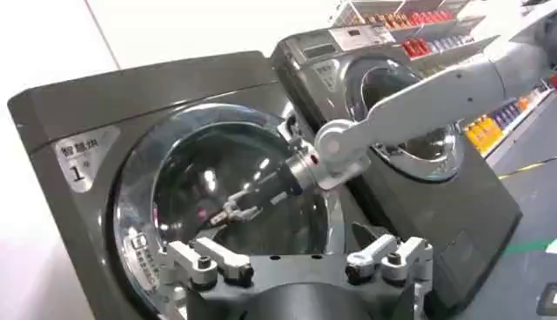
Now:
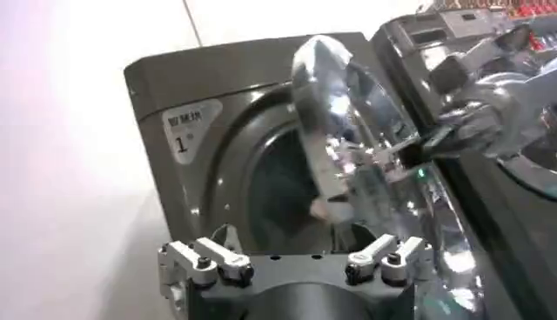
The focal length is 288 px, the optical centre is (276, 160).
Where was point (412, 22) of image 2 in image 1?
[305, 39]
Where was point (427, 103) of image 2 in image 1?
[321, 111]
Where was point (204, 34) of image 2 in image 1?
[119, 51]
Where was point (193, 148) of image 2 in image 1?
[91, 175]
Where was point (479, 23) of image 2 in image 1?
[363, 37]
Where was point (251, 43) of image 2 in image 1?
[147, 67]
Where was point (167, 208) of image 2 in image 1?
[67, 237]
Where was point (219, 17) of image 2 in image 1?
[134, 34]
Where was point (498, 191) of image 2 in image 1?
[383, 181]
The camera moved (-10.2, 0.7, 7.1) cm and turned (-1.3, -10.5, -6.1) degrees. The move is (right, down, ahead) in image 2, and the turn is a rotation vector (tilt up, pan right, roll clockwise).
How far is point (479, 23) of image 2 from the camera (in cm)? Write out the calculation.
In image 1: (363, 37)
Lens distortion: small
With the camera's turn undone = (363, 37) rotated by (1.3, 10.5, 6.1) degrees = (441, 33)
Shift in x = 441 - 479 = -38 px
Pixels from centre = 441 - 276 = 165 px
Depth = (focal length · move right - pixels from centre · move ahead) / shift = (288 · (-10.2) - 165 · 7.1) / (-38) = (-2937.6 - 1171.5) / (-38) = -4109.1 / (-38) = 108.1 cm
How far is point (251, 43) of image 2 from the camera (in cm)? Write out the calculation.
In image 1: (147, 67)
Lens distortion: small
With the camera's turn undone = (147, 67) rotated by (1.3, 10.5, 6.1) degrees = (215, 56)
Shift in x = 215 - 251 = -36 px
Pixels from centre = 215 - 276 = -61 px
Depth = (focal length · move right - pixels from centre · move ahead) / shift = (288 · (-10.2) - (-61) · 7.1) / (-36) = (-2937.6 - (-433.1)) / (-36) = -2504.5 / (-36) = 69.6 cm
